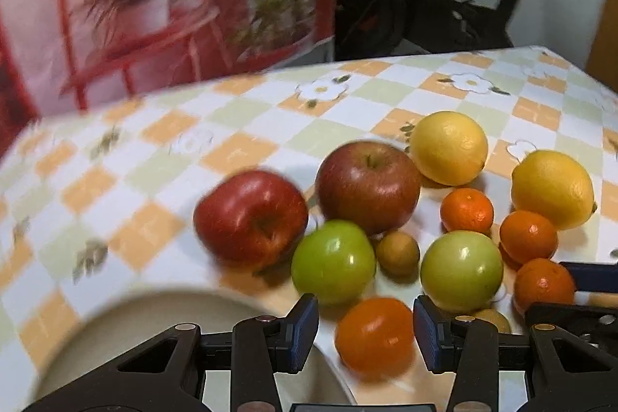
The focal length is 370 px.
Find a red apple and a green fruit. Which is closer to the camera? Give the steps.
Red apple: at (367, 184), depth ≈ 21.4 cm
Green fruit: at (334, 264), depth ≈ 19.1 cm
Compare the depths: 19.1 < 21.4
Closer: green fruit
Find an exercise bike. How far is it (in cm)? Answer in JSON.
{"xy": [377, 14], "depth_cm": 120.8}
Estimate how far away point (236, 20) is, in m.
0.874
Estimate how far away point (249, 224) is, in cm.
19.6
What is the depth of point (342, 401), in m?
0.153
